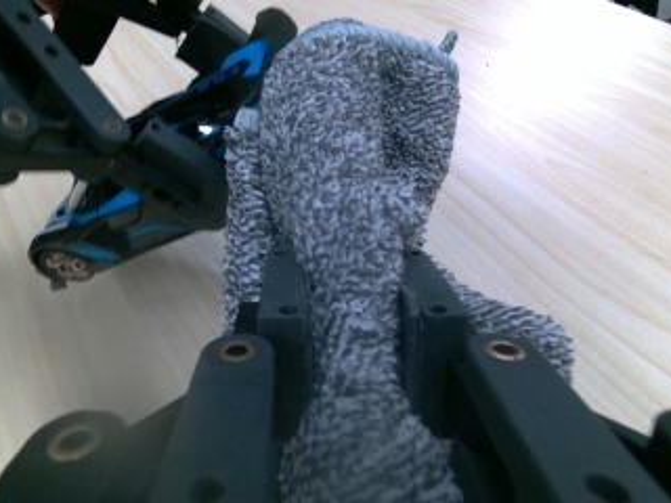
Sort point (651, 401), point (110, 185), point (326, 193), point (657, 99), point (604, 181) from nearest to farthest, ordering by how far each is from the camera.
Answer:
point (326, 193) < point (110, 185) < point (651, 401) < point (604, 181) < point (657, 99)

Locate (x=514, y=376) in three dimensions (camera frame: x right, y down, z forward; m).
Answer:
(0.025, 0.017, 0.065)

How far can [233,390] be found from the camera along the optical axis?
60 millimetres

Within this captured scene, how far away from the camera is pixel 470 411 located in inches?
2.69

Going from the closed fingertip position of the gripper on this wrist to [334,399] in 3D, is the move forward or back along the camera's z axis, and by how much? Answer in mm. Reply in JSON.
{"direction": "back", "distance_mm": 37}

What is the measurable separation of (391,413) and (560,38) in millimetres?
359

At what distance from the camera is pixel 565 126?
28.9 cm

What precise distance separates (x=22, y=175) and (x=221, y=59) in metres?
0.197

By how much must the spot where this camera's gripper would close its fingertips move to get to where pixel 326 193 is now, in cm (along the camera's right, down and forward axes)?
(-0.3, -1.8, -2.1)

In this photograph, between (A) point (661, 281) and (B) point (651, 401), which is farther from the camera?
(A) point (661, 281)

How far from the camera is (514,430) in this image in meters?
0.055

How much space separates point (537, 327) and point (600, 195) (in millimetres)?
202

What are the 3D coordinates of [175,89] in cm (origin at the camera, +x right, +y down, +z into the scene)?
(-12.0, -12.1, 33.0)

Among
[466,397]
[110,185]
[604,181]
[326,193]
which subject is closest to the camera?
[466,397]

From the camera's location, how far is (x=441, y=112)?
117 mm

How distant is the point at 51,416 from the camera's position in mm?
195

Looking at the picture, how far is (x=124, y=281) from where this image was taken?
23.5 cm

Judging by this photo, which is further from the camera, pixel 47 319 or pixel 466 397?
pixel 47 319

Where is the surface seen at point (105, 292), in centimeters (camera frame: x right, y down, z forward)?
(-12.1, 2.2, 23.1)

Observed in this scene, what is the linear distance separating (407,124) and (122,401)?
0.172 metres

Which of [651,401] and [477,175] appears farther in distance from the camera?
[477,175]

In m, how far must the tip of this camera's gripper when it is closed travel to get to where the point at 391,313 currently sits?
0.030

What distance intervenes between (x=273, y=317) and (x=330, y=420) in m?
0.019

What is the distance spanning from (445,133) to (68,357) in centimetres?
20.0

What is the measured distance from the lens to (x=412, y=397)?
77 millimetres

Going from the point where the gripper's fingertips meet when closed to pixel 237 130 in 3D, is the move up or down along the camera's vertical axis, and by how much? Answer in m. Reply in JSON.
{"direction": "up", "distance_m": 0.035}

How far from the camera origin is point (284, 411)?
2.91 inches
